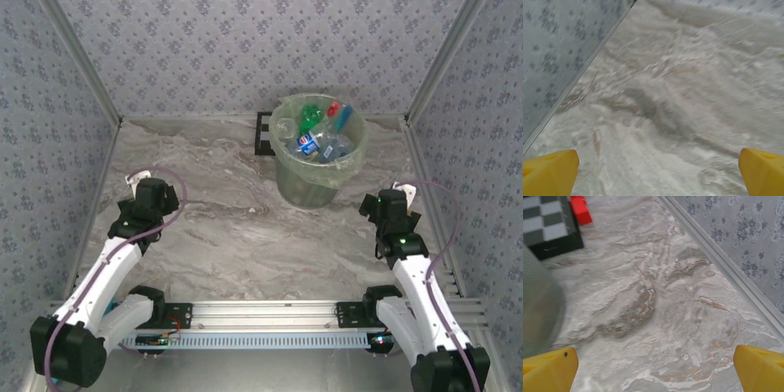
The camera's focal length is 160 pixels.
Prompt: The checkered block at <547, 224> — depth?
Response: about 315 millimetres

Prompt: In the eye-in-hand camera, how far vertically is the checkered block at <547, 224> from the gripper's approach line?
Response: 63 millimetres up

Prompt: Q: lateral offset of the checkered block at <547, 224> from the end effector's fingertips.
Response: 213 millimetres left

